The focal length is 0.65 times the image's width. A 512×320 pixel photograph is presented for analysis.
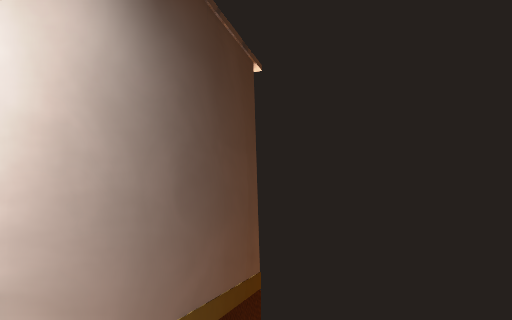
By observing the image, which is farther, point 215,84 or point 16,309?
point 215,84

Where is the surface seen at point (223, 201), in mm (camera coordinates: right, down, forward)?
(-149, 190, 1554)

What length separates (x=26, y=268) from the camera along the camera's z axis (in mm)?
649

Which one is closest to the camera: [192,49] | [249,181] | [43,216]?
[43,216]

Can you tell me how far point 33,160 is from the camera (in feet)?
2.229

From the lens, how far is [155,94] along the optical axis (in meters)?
1.102

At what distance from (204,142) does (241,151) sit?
1.443 feet

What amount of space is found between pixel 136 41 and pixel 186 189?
52.5 centimetres

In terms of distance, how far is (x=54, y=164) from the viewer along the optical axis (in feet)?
2.377

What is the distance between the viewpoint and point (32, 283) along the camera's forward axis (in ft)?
2.158

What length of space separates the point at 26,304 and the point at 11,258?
0.315 ft

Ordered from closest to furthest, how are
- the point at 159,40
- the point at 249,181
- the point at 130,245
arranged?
the point at 130,245
the point at 159,40
the point at 249,181

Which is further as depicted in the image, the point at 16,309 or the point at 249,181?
the point at 249,181

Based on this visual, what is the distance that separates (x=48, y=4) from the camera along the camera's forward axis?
2.431ft

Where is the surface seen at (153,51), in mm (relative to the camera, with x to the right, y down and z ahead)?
(-335, -354, 1110)

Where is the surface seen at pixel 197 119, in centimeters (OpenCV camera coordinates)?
(-23.6, -16.3, 137.1)

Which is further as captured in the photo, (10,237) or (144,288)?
(144,288)

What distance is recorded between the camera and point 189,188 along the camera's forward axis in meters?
1.266

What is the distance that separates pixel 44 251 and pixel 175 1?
3.225 ft

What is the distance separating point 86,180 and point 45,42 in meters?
0.313

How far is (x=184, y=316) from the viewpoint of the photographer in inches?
45.63

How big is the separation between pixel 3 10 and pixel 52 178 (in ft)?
1.097

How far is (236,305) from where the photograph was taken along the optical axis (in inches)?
62.82
